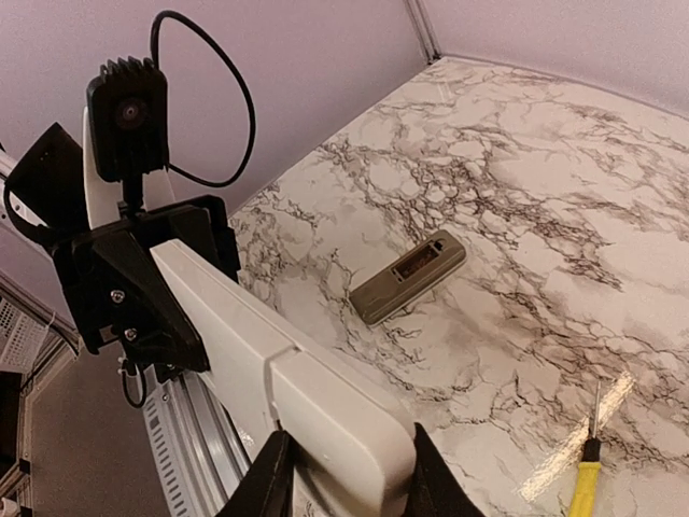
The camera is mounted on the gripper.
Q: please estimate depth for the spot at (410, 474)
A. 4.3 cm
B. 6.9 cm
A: B
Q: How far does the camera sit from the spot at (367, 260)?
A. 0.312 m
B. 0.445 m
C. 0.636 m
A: B
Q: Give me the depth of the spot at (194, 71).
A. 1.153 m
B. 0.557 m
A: B
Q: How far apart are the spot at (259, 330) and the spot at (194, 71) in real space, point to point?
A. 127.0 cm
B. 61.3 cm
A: B
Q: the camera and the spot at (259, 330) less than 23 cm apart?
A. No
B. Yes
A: B
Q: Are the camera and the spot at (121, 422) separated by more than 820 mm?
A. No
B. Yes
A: A
